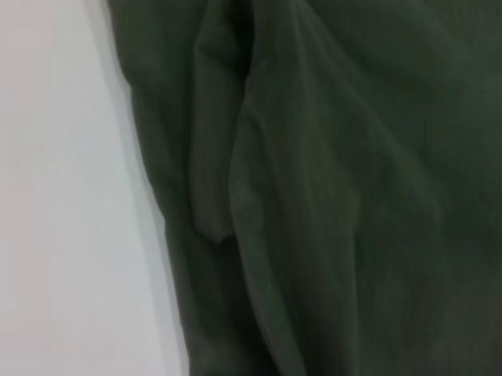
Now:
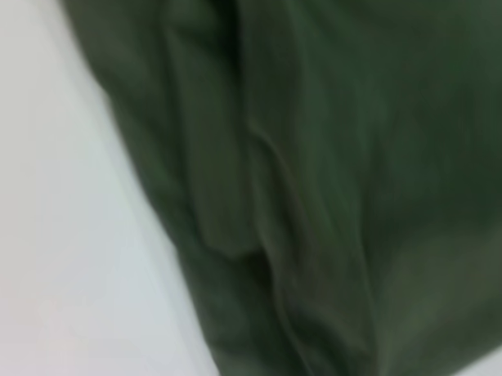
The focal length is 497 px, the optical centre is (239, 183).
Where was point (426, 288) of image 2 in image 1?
out of view
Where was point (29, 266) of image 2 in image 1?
out of view
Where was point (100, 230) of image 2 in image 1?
out of view
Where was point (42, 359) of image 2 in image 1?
out of view
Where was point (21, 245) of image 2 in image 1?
out of view
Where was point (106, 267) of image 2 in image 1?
out of view
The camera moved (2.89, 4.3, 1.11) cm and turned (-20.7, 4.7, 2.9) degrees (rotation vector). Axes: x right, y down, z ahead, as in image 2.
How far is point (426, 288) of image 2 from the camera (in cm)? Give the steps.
Same point in image 1: out of view, so can't triangulate
Depth by eye ≈ 24.4 cm
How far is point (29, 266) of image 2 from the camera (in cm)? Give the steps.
Same point in image 1: out of view, so can't triangulate
Depth by eye ≈ 18.2 cm
